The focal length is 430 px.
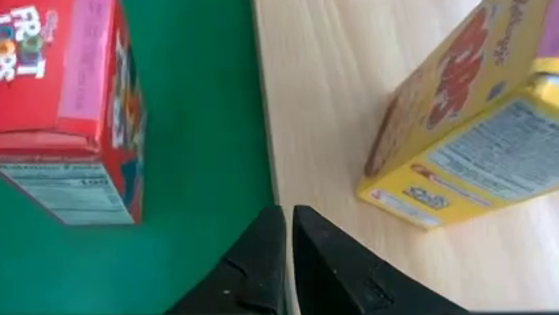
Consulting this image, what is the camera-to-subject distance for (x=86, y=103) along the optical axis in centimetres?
13.5

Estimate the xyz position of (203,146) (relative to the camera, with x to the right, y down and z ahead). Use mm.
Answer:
(-47, -6, 261)

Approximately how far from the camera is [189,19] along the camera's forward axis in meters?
0.292

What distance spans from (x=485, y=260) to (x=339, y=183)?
8.4 centimetres

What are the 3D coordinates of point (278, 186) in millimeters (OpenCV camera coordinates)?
(-1, 15, 216)

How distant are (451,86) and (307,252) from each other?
4.41 inches

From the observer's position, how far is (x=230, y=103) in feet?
0.903

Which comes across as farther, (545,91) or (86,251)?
(86,251)

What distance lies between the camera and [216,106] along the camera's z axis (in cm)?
27.3

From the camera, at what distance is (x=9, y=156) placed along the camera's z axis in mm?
133

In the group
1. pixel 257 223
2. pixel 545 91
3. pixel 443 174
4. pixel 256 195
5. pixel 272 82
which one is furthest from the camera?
pixel 256 195

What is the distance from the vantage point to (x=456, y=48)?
184mm

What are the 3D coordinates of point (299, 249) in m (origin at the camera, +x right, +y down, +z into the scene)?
(0.004, 0.020, 0.092)

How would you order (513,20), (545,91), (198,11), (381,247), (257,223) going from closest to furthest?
(257,223), (545,91), (513,20), (381,247), (198,11)

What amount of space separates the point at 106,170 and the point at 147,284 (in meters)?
0.098

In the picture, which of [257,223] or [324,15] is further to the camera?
[324,15]

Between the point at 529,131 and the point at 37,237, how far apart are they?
0.232m

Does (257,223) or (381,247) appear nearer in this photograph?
(257,223)

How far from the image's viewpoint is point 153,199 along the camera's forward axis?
0.244 meters

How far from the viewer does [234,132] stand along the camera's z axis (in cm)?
26.9

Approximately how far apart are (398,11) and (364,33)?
31mm

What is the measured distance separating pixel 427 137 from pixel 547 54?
55mm

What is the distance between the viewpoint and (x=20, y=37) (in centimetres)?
13.7
